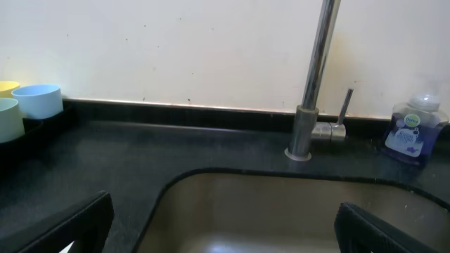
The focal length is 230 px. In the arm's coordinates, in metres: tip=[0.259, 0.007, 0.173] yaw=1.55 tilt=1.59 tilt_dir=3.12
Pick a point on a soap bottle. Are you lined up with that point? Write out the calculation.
Soap bottle: at (419, 120)
Spot straight below the gripper: below the picture
Gap right in the picture: about 0.330 m
Gap up in the picture: about 0.291 m
Picture right, in the arm's axes = (cos(yaw), sin(yaw)) = (cos(1.55), sin(1.55)) = (0.021, 1.000)
Picture up, in the arm's axes = (-sin(yaw), cos(yaw)) = (-1.000, 0.021)
Move = gap right * picture right + gap up * picture up = 0.330 * (0.021, 1.000) + 0.291 * (-1.000, 0.021) = (-0.284, 0.336) m
Target = tip + move = (0.259, 0.007) + (-0.284, 0.336) = (-0.025, 0.343) m
Length of the move = sqrt((-0.284)^2 + 0.336^2) = 0.440 m
Lined up (within 0.02 m)? 0.440 >= 0.02, so no
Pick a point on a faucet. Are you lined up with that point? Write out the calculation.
Faucet: at (310, 129)
Spot straight below the gripper: below the picture
Gap right in the picture: about 0.143 m
Gap up in the picture: about 0.282 m
Picture right, in the arm's axes = (cos(yaw), sin(yaw)) = (cos(1.55), sin(1.55)) = (0.021, 1.000)
Picture up, in the arm's axes = (-sin(yaw), cos(yaw)) = (-1.000, 0.021)
Move = gap right * picture right + gap up * picture up = 0.143 * (0.021, 1.000) + 0.282 * (-1.000, 0.021) = (-0.279, 0.149) m
Target = tip + move = (0.259, 0.007) + (-0.279, 0.149) = (-0.020, 0.156) m
Length of the move = sqrt((-0.279)^2 + 0.149^2) = 0.316 m
Lined up (within 0.02 m)? 0.316 >= 0.02, so no
